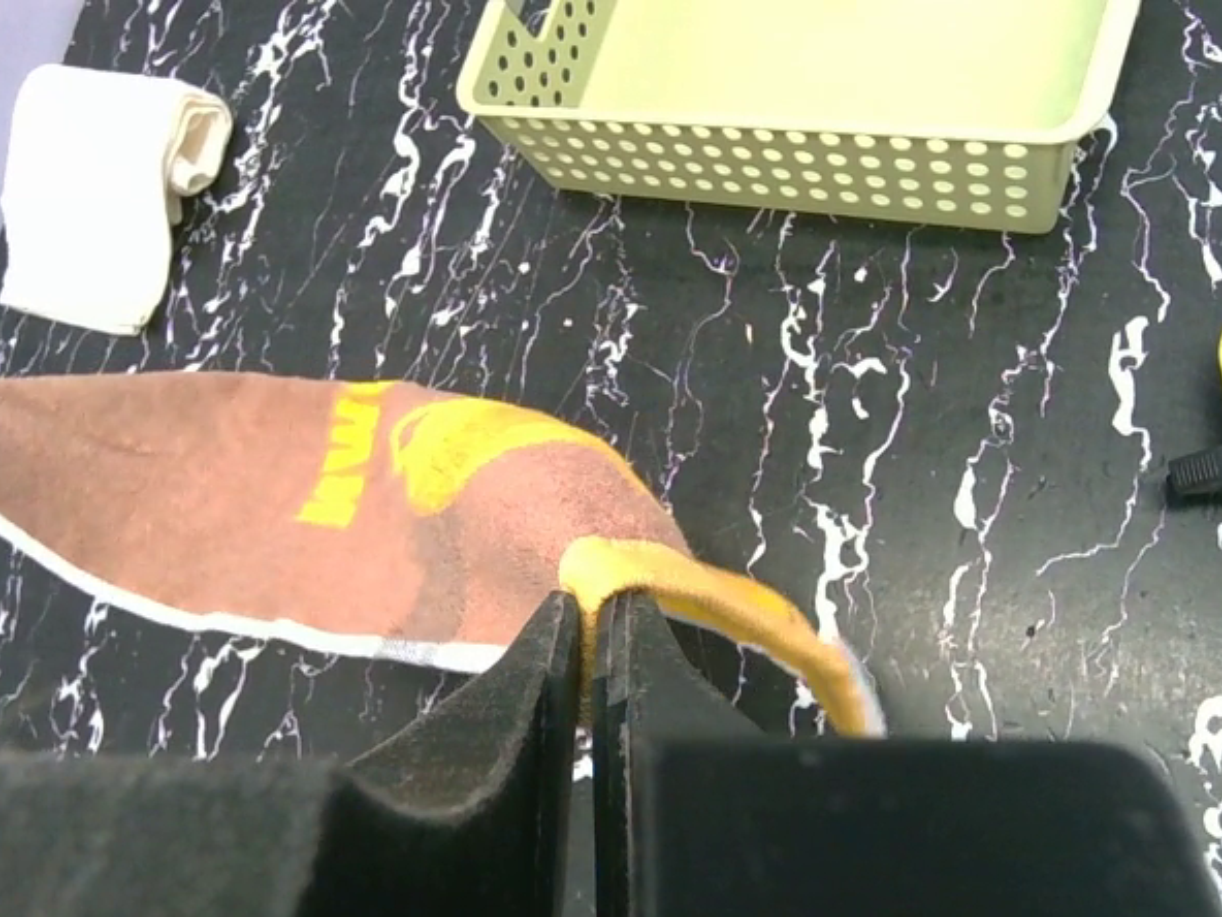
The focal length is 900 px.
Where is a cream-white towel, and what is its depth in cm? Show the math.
Location: (116, 133)
Edges: (87, 326), (129, 76)
Span in the image = √((129 - 87)² + (326 - 76)²) = 254 px
Actual span ≈ 17.5 cm
Depth = focal length × actual span / span in the image = 900 × 17.5 / 254 = 62.0 cm
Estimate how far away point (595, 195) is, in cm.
49.9
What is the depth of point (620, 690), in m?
0.100
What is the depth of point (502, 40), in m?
0.451
